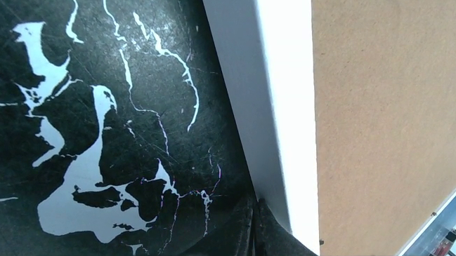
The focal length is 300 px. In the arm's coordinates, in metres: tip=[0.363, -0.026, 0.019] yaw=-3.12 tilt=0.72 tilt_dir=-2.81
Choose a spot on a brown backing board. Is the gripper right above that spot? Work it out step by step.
Brown backing board: at (421, 55)
Spot straight below the gripper: (249, 199)
Error right in the picture ~ 0.107 m
Error up in the picture ~ 0.053 m
Picture right, in the arm's axes = (cos(yaw), sin(yaw)) = (cos(-3.12), sin(-3.12)) = (-1.000, -0.022)
Picture up, in the arm's axes = (-sin(yaw), cos(yaw)) = (0.022, -1.000)
Move = error right * picture right + error up * picture up = 0.107 * (-1.000, -0.022) + 0.053 * (0.022, -1.000) = (-0.106, -0.055) m
Target = tip + move = (0.363, -0.026) + (-0.106, -0.055) = (0.257, -0.081) m
Length of the move = sqrt((-0.106)**2 + (-0.055)**2) = 0.119 m
Lined up (within 0.02 m)? 0.119 >= 0.02, so no
